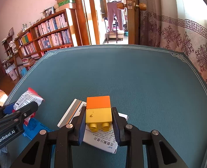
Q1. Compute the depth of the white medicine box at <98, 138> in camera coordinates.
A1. 4.3 inches

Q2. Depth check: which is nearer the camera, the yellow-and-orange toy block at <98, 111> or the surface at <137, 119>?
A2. The yellow-and-orange toy block at <98, 111>

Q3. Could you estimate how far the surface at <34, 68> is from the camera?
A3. 13.0 inches

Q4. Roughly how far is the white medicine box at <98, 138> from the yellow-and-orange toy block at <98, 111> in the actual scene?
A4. 1.7 inches

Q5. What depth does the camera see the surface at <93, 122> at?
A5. 3.8 inches

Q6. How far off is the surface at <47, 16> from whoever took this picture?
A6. 32.8 inches

